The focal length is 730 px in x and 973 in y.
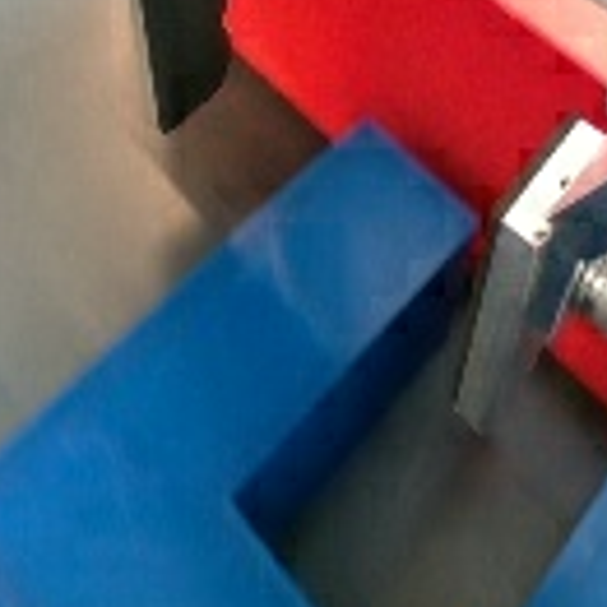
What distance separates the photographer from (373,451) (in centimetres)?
15.0

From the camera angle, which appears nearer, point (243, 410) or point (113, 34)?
point (243, 410)

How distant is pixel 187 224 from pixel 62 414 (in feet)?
0.220

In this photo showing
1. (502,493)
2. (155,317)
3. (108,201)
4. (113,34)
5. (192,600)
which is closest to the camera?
(192,600)

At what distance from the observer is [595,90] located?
12.6cm

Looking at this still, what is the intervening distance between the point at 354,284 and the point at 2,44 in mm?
130

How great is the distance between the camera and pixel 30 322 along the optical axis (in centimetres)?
16.1

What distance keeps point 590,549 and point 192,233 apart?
0.105 metres

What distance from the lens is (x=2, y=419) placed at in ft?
0.488

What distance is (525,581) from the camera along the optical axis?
0.139 m

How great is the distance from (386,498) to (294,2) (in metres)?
0.091

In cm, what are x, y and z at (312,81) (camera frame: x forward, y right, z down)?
(18.3, 0.2, -4.1)

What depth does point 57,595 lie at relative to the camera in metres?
0.102

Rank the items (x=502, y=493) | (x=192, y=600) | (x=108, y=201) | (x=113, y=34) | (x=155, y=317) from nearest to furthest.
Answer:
(x=192, y=600) → (x=155, y=317) → (x=502, y=493) → (x=108, y=201) → (x=113, y=34)

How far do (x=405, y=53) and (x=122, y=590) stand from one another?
0.100 metres

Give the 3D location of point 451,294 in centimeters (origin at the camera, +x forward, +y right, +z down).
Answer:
(15.1, 3.0, -0.1)

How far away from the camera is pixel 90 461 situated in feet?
0.370

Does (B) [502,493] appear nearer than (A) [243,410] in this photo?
No

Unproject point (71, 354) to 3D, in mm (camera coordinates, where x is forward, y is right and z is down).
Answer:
(157, -51, 9)

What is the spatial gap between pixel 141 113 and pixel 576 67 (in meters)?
0.112

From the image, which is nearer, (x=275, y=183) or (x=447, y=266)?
(x=447, y=266)

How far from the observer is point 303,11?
6.88 inches

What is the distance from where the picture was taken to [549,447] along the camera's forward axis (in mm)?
153
